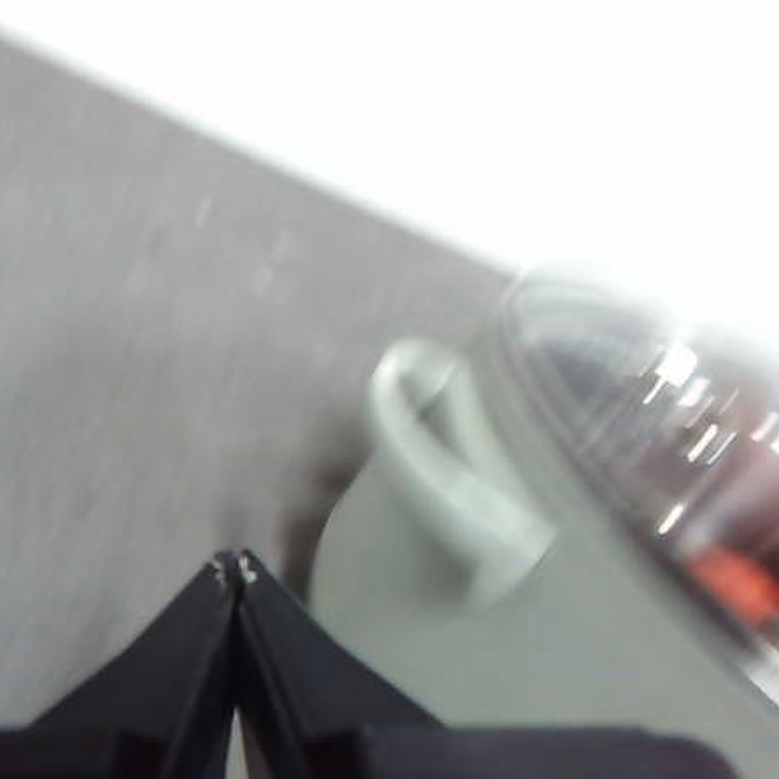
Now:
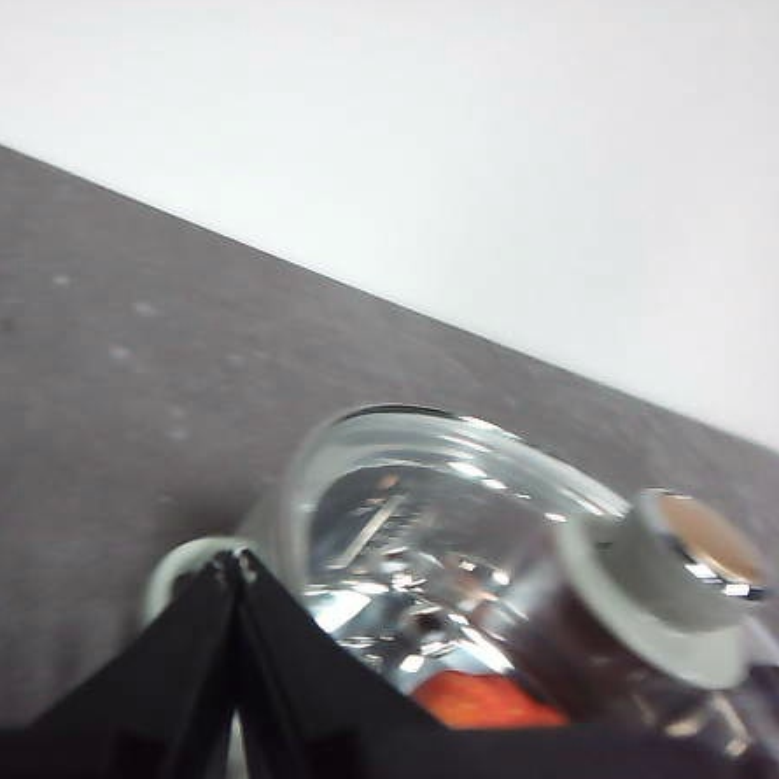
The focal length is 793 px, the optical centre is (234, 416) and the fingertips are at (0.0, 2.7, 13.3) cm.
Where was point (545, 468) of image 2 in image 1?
[756, 356]
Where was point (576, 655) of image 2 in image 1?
out of view
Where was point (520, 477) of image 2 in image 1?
[733, 370]
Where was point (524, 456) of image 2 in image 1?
[737, 341]
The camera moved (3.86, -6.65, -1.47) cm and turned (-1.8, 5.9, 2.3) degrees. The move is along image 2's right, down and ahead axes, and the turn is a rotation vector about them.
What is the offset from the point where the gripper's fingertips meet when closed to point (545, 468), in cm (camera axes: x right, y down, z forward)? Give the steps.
Match in image 1: (756, 356)
Lens distortion: small
With the camera's turn undone = (756, 356) rotated by (1.8, -5.9, -2.3) degrees = (644, 317)
Parallax in y = 317 − 468 = -151 px
Pixels from centre = 317 − 416 = -99 px
Depth = (focal length × move down − pixels from centre × move ahead) ÷ parallax = (793 × (-6.65) − (-99) × (-1.47)) ÷ (-151) = (-5273.45 − 145.53) ÷ (-151) = -5418.98 ÷ (-151) = 35.9 cm
Right of the camera = (x − centre x) × depth ÷ focal length = (545 − 234) × 35.9 ÷ 793 = 14.1 cm
Down from the camera = (y − centre y) × depth ÷ focal length = (468 − 416) × 35.9 ÷ 793 = 2.4 cm
From the fingertips = (right, down, depth) − fingertips = (14.1, 2.4, 35.9) − (0.0, 2.7, 13.3) = (14.1, -0.3, 22.6) cm
Between the fingers? no
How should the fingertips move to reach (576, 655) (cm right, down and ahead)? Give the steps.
Match in image 1: out of view, so can't triangulate
Estimated depth ≈ 26.8 cm
Right of the camera = (x − centre x) × depth ÷ focal length = (576 − 234) × 26.8 ÷ 793 = 11.6 cm
Down from the camera = (y − centre y) × depth ÷ focal length = (655 − 416) × 26.8 ÷ 793 = 8.1 cm
From the fingertips = (right, down, depth) − fingertips = (11.6, 8.1, 26.8) − (0.0, 2.7, 13.3) = (11.6, 5.4, 13.5) cm
Between the fingers? no
